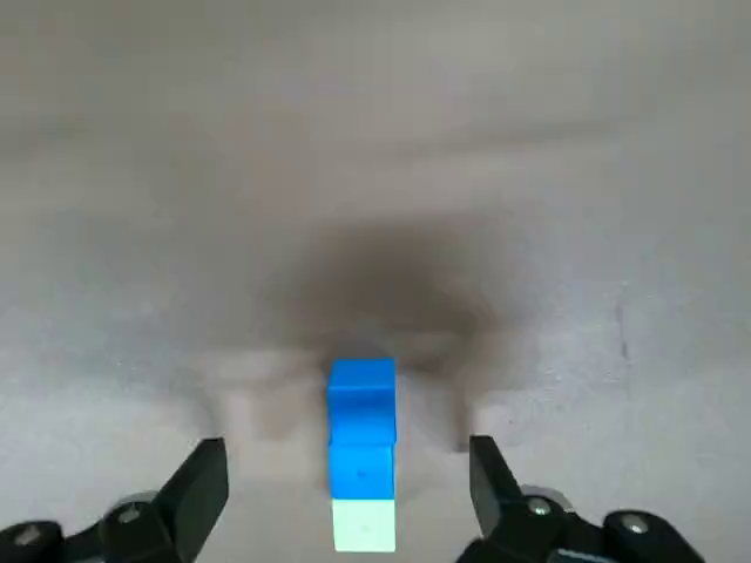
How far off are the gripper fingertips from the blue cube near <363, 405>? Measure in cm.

It's 3.4 cm.

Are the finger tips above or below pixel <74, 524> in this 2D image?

The finger tips appear above pixel <74, 524> in the 2D image.

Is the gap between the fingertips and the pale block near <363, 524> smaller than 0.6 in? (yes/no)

no

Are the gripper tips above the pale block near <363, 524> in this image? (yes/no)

Yes.

